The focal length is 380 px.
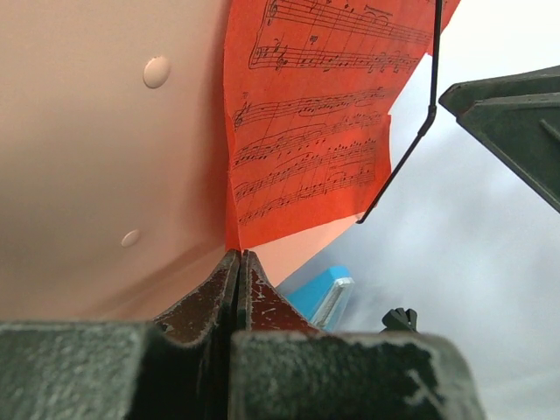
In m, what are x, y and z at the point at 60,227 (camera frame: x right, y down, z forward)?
(-0.058, 0.005, 0.096)

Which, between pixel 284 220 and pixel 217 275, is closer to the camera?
pixel 217 275

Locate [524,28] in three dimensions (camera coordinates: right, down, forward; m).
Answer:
(0.307, -0.228, 0.490)

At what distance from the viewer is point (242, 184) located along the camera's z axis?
16.6cm

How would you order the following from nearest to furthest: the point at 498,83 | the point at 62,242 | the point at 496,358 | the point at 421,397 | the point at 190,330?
the point at 421,397 → the point at 190,330 → the point at 62,242 → the point at 498,83 → the point at 496,358

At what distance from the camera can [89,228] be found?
0.105 m

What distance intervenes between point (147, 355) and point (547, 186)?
0.737 ft

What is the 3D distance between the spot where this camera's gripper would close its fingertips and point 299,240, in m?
0.094

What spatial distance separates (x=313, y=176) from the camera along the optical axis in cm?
21.6

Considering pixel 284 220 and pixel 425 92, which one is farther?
pixel 425 92

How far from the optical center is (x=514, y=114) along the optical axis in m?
0.186

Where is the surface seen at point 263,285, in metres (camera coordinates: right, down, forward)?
(-0.005, 0.021, 0.103)

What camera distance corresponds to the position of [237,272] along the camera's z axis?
11.5cm

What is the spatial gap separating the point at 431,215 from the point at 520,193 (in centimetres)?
12.4

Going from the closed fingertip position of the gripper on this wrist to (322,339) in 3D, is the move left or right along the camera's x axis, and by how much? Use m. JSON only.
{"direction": "right", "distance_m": 0.019}

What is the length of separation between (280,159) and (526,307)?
0.610m

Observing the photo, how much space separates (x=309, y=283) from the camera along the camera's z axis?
65.8 cm

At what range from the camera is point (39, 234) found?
9.2 cm

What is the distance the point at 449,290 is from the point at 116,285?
64.5 cm

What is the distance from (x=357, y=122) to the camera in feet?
0.721

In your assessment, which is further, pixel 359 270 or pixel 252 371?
pixel 359 270

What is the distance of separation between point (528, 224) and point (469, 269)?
0.369ft

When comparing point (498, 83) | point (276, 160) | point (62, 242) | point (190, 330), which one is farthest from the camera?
point (498, 83)

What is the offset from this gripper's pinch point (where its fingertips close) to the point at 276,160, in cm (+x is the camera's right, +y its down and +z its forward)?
(1.3, -4.1, 2.7)

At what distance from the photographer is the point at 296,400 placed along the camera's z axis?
1.19 inches

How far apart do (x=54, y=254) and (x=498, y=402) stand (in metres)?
0.832

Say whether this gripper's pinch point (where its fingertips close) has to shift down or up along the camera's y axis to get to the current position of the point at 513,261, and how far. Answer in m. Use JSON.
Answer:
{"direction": "down", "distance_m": 0.060}
